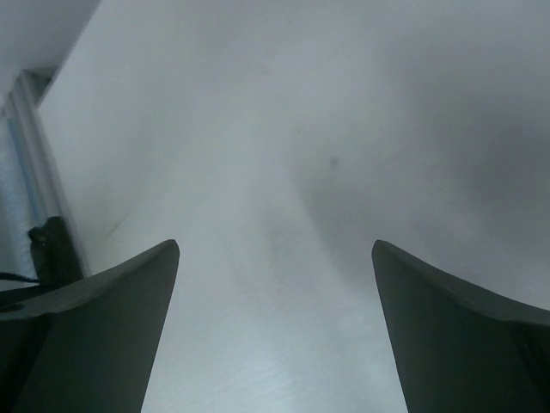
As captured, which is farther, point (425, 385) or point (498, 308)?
point (425, 385)

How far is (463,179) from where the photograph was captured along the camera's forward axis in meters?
0.164

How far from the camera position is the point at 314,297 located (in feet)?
0.674

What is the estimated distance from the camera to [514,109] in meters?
0.154

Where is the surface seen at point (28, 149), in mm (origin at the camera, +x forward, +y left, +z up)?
(404, 301, 75)

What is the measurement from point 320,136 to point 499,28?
10.1 cm

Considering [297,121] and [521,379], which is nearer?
[521,379]

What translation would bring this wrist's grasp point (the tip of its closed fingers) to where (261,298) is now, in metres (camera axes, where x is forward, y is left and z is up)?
(0.077, 0.008, -0.041)

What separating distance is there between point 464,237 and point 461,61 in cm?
8.7

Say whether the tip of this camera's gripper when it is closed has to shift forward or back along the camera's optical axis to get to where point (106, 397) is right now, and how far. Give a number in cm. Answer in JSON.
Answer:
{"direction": "back", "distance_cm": 5.9}

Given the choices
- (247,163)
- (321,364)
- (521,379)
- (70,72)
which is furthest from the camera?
(70,72)

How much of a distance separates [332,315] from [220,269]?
0.090m

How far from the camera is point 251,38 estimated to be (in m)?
0.237

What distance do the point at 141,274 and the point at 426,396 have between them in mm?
97

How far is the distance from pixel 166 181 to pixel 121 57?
14.3 cm

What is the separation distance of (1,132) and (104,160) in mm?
237

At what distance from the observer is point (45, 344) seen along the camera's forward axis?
66 mm

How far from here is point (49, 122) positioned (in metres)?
0.396

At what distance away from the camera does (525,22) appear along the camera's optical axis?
152 mm

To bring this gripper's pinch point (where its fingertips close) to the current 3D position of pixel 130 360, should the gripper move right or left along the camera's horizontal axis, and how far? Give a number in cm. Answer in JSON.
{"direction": "left", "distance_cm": 4.4}

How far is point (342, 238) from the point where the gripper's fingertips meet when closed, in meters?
0.062

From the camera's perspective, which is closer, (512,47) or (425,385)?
(425,385)

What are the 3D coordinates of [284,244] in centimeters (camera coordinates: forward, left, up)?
(21.8, -0.5, -2.2)

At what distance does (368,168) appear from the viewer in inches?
7.48

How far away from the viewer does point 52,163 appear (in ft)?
1.260

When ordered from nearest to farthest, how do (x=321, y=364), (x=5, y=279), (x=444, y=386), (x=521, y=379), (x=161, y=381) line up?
(x=521, y=379)
(x=444, y=386)
(x=321, y=364)
(x=161, y=381)
(x=5, y=279)

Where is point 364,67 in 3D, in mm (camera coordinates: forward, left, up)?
(192, -51, 83)
